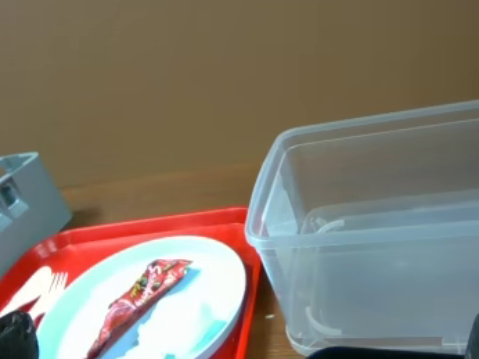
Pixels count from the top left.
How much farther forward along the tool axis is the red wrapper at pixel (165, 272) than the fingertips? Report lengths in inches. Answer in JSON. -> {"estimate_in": 10.9}
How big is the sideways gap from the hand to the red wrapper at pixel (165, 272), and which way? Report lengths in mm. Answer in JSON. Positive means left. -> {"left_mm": 84}
